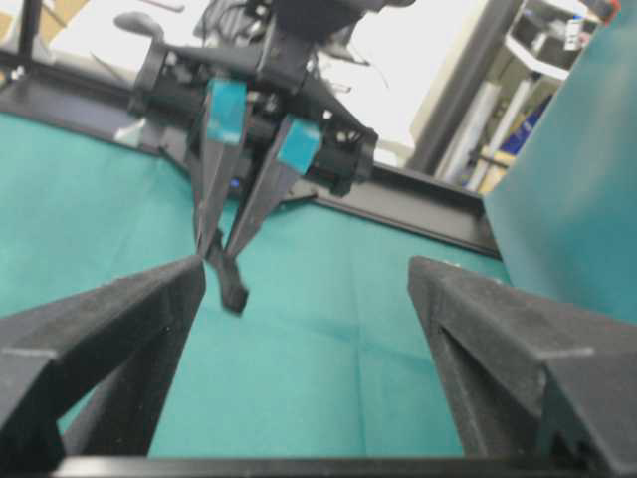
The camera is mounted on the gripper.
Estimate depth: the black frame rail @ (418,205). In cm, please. I'd estimate 85.7cm.
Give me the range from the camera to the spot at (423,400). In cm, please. 58.8cm, roughly.
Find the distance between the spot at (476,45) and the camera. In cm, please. Roughly 167.9cm.
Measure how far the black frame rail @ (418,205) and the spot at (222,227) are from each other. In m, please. About 0.285m.
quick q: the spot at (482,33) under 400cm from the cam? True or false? true
